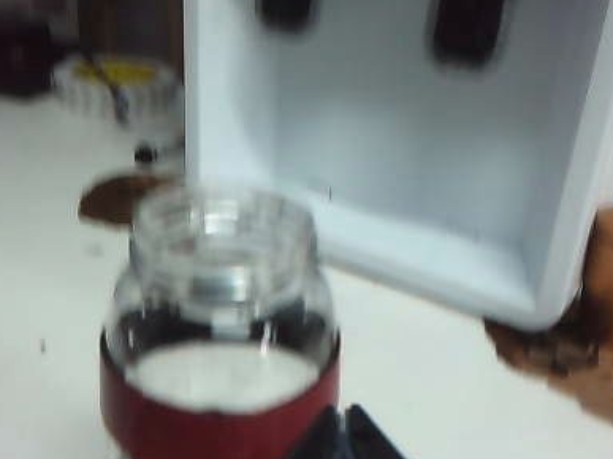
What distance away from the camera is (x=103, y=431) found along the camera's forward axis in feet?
0.985

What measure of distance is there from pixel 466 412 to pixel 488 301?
7.9 cm

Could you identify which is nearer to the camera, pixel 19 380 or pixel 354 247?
pixel 19 380

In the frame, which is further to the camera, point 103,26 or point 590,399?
point 103,26

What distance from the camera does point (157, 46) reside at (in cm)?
212.1

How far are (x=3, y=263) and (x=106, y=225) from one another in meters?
0.071

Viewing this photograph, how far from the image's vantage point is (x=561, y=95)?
0.360 meters

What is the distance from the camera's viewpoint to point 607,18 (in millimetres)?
312

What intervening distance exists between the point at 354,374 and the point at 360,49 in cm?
19.1

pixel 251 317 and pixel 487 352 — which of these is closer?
pixel 251 317

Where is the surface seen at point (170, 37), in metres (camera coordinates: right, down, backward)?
(-0.389, -0.551, -2.085)

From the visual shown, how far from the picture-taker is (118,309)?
184 mm

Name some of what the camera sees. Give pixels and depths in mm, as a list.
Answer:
- bottle [217, 333]: 168 mm

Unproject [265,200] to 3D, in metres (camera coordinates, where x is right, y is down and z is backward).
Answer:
(-0.011, -0.008, -0.188)

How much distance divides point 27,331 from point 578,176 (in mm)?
279

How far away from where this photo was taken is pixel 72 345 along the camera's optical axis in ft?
1.156

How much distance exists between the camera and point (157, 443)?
17.3cm

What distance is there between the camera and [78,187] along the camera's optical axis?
0.525m
